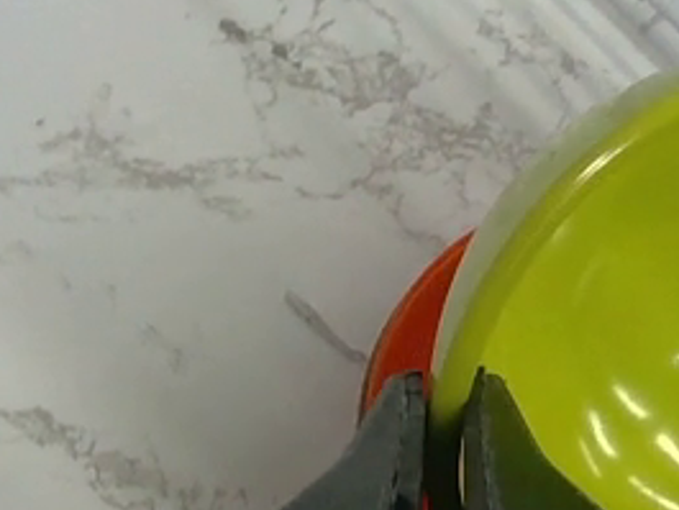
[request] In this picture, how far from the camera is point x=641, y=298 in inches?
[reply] 6.9
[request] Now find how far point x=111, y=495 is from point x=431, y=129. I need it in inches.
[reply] 6.5
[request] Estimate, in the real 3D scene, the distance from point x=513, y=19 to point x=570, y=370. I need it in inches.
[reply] 8.7
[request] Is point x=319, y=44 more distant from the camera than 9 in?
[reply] yes
